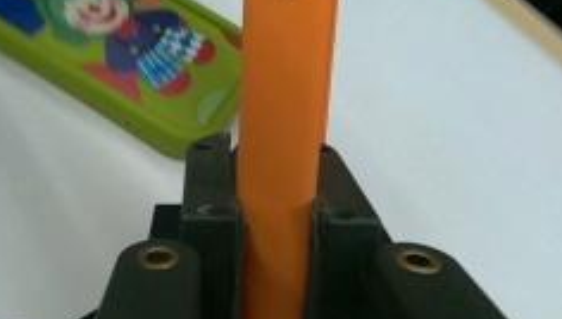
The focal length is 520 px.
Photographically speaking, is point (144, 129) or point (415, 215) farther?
point (415, 215)

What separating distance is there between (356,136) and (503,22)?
0.19m

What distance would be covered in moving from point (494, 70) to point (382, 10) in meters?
0.07

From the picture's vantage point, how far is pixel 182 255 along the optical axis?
2.70 inches

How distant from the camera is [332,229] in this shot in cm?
7.5

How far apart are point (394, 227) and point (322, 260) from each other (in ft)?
0.49

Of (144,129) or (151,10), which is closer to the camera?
(144,129)

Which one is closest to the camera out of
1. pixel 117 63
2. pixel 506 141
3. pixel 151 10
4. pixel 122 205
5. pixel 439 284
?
pixel 439 284

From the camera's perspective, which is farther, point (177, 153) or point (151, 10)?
point (151, 10)

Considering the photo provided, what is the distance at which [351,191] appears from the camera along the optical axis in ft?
0.28

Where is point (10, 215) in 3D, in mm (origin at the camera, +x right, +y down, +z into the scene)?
(-86, 18, 156)

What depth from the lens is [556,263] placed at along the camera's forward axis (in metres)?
0.25

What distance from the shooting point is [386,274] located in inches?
2.74

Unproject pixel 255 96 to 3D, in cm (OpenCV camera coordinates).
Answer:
(-0.4, -0.9, 7.2)

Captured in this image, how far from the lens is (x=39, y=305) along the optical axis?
0.476 feet

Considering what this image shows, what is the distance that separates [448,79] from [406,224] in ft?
0.37

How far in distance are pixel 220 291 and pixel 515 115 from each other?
0.27 metres

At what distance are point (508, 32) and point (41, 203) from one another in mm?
319

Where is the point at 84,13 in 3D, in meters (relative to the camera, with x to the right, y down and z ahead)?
(-0.081, -0.060, 0.202)

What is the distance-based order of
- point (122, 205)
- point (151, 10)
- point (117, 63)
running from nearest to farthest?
point (122, 205)
point (117, 63)
point (151, 10)

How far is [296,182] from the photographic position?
77 millimetres

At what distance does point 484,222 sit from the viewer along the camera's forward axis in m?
0.24

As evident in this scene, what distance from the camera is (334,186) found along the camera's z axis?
8.5 cm
